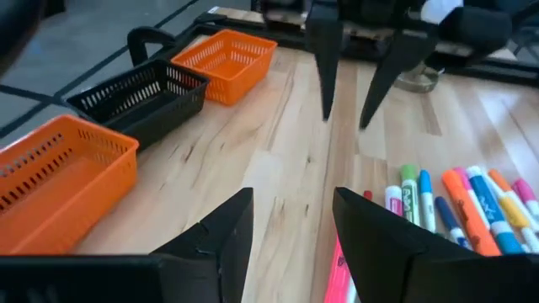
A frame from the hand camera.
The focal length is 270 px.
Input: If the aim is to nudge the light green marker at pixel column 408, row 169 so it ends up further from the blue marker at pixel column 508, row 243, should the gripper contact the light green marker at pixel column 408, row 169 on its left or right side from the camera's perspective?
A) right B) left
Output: A
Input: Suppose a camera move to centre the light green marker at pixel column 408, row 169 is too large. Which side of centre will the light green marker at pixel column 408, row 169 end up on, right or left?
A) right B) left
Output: B
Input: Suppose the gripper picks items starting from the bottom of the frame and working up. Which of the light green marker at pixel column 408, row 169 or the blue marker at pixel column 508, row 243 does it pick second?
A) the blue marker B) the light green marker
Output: B
